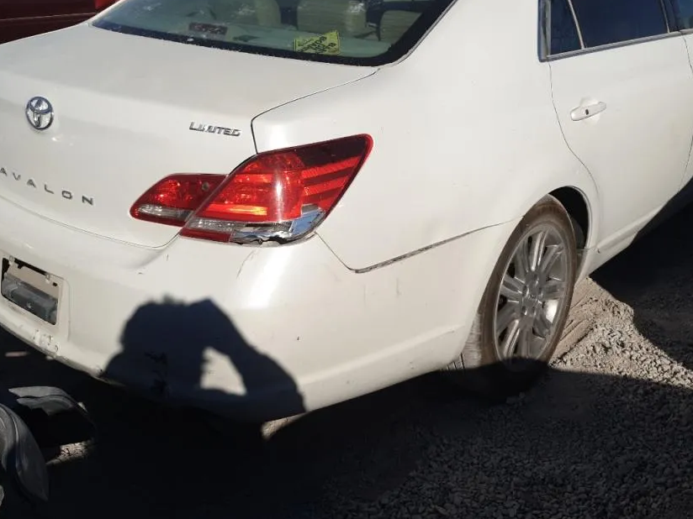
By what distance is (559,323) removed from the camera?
341 centimetres

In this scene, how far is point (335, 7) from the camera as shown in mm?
3010

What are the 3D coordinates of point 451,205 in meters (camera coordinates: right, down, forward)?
(0.31, -0.16, 2.57)

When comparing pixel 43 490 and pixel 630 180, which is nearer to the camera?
pixel 43 490

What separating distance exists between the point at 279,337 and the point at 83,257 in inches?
24.3

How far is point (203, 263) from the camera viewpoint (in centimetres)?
229

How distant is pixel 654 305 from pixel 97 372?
2.55 metres

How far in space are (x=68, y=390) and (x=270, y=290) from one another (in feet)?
4.39

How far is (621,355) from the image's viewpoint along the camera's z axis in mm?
3525

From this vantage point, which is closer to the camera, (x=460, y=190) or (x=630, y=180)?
(x=460, y=190)

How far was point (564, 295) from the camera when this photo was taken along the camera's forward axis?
11.0ft

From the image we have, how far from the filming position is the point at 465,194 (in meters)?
2.61

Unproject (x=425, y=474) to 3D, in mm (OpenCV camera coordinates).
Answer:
(255, 689, 2861)

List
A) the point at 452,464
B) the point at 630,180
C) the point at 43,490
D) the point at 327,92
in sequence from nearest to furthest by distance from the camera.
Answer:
1. the point at 43,490
2. the point at 327,92
3. the point at 452,464
4. the point at 630,180

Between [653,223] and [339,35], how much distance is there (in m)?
1.87

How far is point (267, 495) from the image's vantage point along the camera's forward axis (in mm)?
2782

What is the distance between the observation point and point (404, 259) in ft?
8.15

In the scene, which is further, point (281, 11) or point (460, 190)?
point (281, 11)

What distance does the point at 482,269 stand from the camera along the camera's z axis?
2738 mm

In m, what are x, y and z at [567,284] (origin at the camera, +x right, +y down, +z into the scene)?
(0.84, 0.09, 3.35)

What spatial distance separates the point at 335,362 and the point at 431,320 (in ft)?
1.18

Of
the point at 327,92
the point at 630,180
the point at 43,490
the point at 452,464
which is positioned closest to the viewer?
the point at 43,490

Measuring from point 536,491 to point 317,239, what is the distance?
44.4 inches
